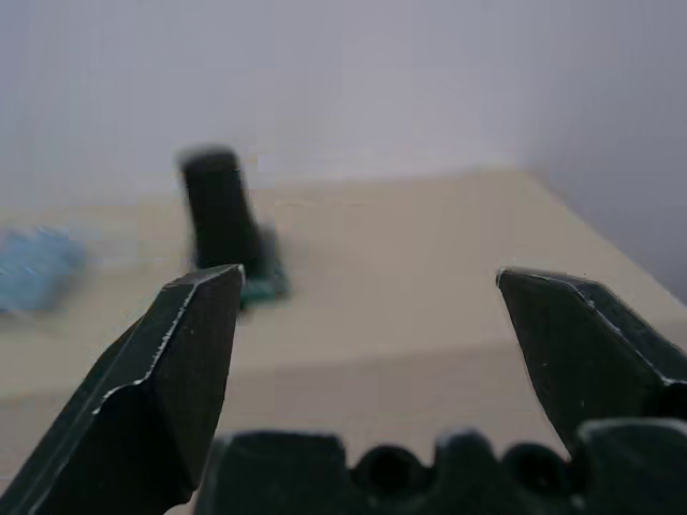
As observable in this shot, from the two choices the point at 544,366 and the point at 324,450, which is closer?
the point at 324,450

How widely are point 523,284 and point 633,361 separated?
32mm

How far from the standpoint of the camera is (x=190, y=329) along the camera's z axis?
0.227ft

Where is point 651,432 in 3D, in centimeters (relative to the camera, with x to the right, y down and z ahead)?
(3.8, 2.2, 5.1)

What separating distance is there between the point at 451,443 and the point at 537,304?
0.135 feet

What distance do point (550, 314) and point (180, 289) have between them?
0.069 meters

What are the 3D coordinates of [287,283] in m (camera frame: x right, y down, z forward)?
(-0.055, 0.029, 0.458)

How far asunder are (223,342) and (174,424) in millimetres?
25

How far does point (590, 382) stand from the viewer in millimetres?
69

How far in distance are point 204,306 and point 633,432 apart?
0.067 meters

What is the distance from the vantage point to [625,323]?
0.217 ft

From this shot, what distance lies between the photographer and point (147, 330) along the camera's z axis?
0.065 metres

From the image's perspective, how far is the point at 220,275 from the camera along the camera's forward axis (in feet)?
0.282

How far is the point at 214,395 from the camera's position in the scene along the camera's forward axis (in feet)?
0.254

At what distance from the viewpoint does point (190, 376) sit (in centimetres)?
6.8

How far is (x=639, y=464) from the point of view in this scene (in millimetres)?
49

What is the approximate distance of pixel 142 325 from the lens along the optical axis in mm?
66

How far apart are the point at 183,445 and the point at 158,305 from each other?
22 millimetres

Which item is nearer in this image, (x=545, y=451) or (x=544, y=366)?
(x=545, y=451)

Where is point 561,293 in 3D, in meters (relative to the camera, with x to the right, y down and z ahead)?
(0.041, 0.007, 0.076)
